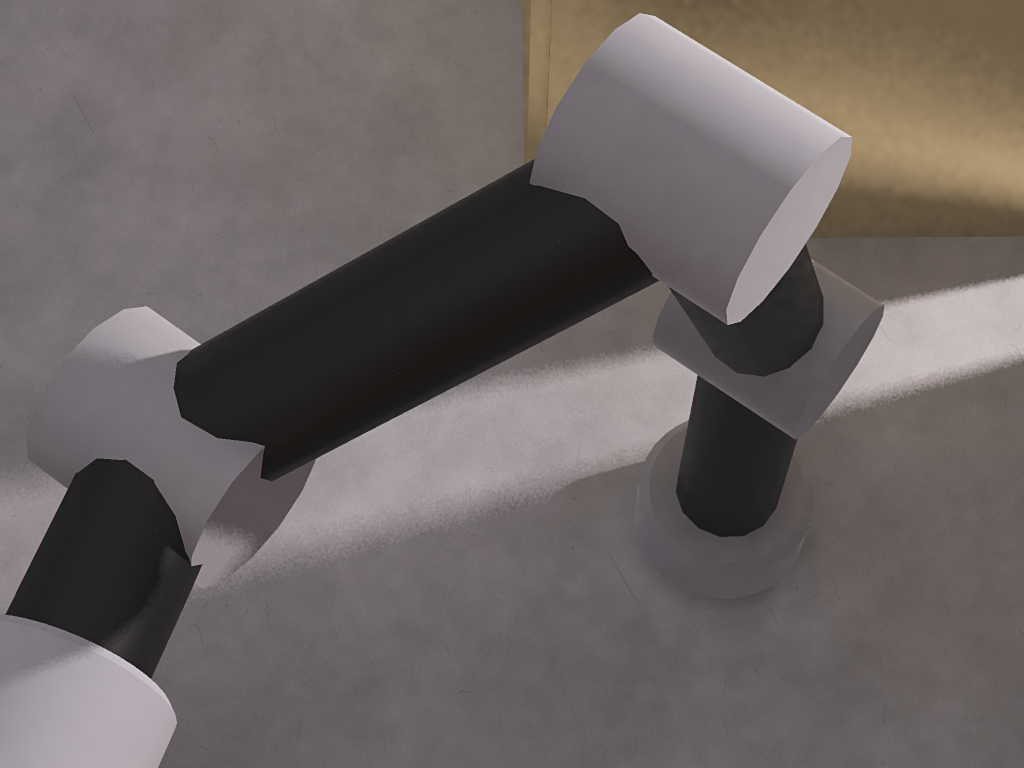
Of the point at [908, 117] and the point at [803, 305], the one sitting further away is the point at [908, 117].
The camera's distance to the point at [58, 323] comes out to 94cm.
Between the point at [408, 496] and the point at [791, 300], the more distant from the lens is the point at [408, 496].
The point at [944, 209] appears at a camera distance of 94cm.
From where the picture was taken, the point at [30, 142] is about 98cm away.
